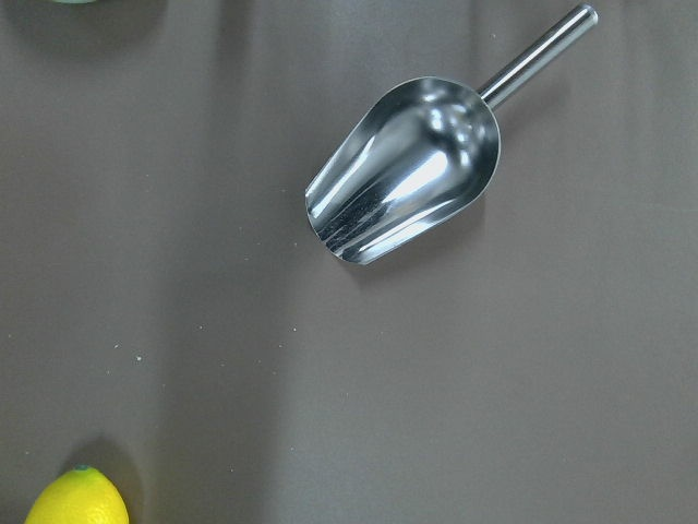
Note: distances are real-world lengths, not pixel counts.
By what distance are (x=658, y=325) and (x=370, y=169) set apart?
24.0 cm

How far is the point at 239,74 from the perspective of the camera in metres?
0.39

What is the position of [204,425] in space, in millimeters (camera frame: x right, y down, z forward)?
(-107, 120, 369)

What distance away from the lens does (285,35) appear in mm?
392

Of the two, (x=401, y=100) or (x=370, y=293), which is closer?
(x=401, y=100)

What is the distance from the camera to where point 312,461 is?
1.199 ft

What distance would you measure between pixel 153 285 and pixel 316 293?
123 mm

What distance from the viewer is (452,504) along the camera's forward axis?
0.36 meters

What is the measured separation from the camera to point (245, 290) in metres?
0.38

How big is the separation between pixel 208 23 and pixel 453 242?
0.836 feet

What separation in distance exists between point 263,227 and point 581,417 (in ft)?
0.89

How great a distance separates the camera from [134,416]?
0.37 metres

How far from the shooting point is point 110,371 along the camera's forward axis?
14.67 inches

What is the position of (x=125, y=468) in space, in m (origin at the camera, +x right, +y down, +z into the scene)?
(-0.163, 0.152, 0.367)

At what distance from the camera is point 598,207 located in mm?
377

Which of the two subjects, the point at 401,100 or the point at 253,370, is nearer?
the point at 401,100

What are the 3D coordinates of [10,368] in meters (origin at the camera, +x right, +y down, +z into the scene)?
(-0.253, 0.080, 0.374)

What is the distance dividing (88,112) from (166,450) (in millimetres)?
262

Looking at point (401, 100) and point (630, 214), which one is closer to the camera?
point (401, 100)

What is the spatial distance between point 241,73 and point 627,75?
296mm

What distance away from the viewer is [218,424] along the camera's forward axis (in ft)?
1.21
